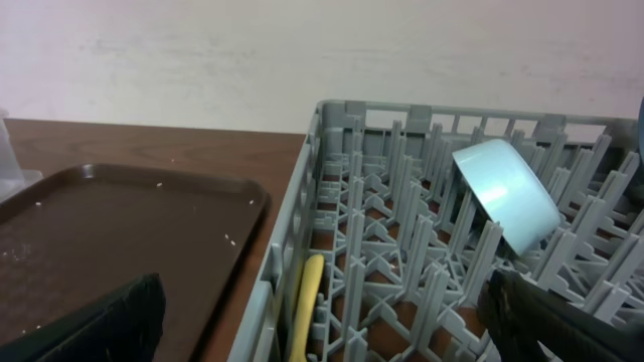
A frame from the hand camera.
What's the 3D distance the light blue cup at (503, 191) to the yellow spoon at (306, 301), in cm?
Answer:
about 19.1 cm
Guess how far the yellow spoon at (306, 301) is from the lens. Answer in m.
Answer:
about 0.261 m
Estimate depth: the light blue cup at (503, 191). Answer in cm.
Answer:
about 28.0 cm
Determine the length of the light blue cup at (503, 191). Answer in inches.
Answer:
about 4.1 in
